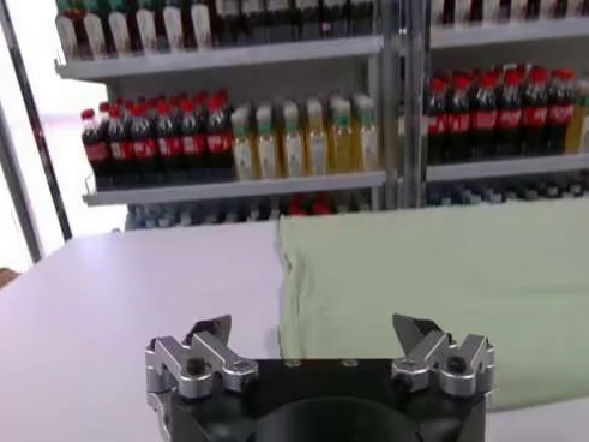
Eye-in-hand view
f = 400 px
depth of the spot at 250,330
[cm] 38.5 centimeters
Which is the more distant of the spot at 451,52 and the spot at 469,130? the spot at 451,52
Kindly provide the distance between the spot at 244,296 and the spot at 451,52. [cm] 125.1 centimeters
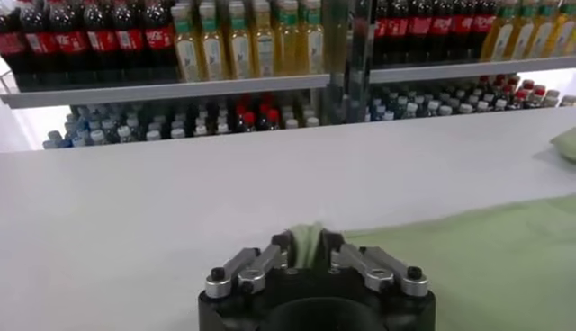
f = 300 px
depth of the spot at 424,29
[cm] 89.5 centimeters
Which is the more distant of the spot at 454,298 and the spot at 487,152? the spot at 487,152
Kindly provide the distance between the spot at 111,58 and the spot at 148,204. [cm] 70.4 centimeters
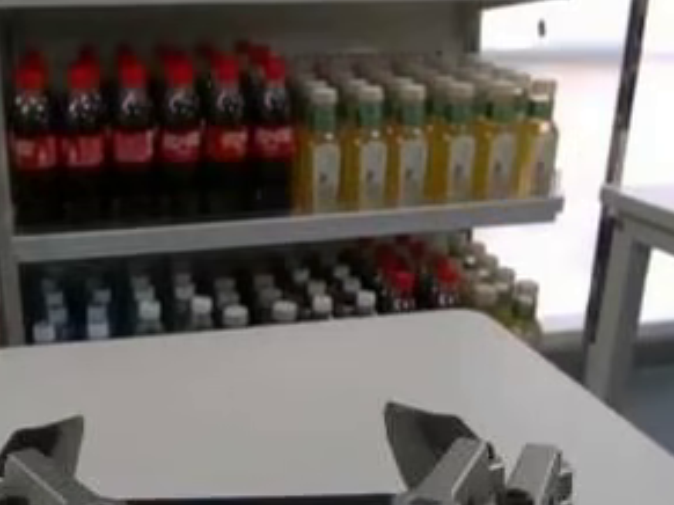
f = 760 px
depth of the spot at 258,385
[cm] 54.6 centimeters
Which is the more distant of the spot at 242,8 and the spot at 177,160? the spot at 242,8
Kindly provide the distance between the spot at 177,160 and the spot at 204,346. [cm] 56.8 centimeters
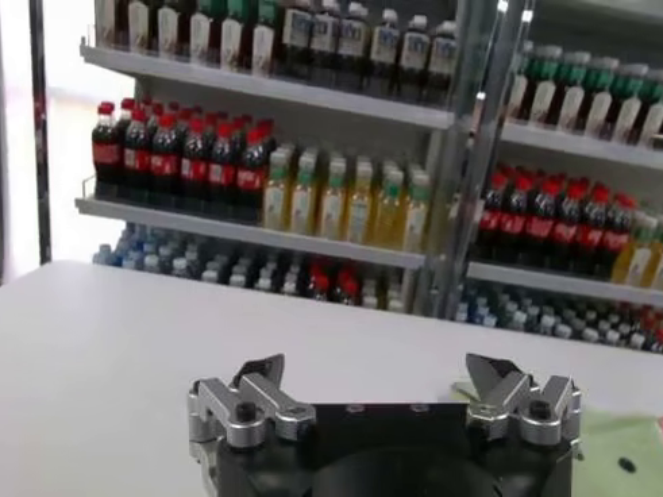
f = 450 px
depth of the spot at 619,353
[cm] 62.9 centimeters
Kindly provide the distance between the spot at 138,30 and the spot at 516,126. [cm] 92.1 centimeters
